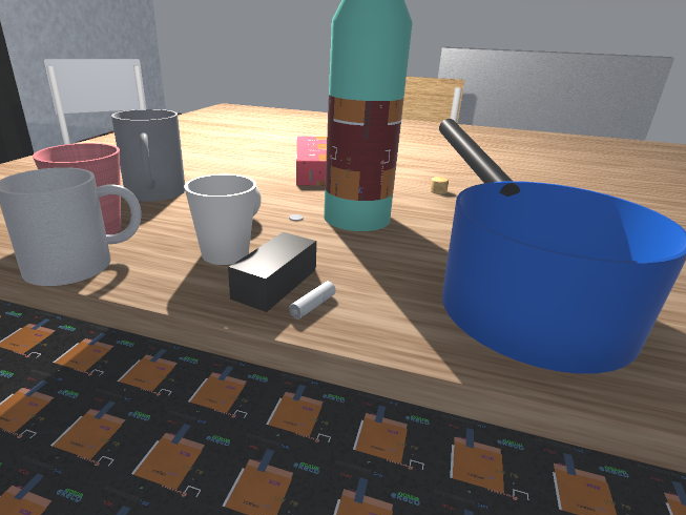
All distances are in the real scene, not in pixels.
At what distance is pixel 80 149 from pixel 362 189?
334 mm

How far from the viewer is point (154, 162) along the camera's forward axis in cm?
58.2

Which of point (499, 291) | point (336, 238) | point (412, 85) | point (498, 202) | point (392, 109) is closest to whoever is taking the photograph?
point (499, 291)

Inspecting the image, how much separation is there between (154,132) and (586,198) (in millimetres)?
507

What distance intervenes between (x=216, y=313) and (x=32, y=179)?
0.770 ft

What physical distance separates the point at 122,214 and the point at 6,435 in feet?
3.376

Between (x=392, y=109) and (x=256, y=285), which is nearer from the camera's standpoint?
(x=256, y=285)

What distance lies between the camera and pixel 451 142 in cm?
54.6

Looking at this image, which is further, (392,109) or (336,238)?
(336,238)

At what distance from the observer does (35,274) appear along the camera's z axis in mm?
395

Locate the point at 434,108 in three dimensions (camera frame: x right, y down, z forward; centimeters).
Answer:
(38.1, -62.3, 186.9)

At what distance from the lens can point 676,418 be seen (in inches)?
12.18

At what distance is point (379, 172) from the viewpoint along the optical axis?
20.56 inches

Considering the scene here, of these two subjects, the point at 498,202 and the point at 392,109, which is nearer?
the point at 498,202

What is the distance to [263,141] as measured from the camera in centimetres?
94.7

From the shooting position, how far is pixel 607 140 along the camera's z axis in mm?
1120

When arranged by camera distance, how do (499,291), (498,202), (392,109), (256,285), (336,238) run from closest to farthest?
(499,291), (256,285), (498,202), (392,109), (336,238)

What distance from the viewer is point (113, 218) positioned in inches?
19.42

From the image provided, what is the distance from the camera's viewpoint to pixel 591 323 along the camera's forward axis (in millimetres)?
320

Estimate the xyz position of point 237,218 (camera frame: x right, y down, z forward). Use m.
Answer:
(-0.104, -0.039, 0.432)

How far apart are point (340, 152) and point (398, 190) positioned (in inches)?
8.06

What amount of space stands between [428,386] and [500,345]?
0.070 meters

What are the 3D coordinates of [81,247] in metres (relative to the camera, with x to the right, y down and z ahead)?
(-0.245, -0.009, 0.401)
